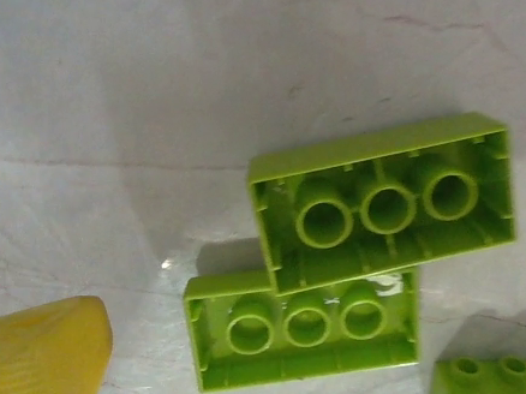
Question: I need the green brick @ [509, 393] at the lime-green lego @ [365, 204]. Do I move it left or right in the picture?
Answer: left

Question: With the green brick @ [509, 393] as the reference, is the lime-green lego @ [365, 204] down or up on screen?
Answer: up

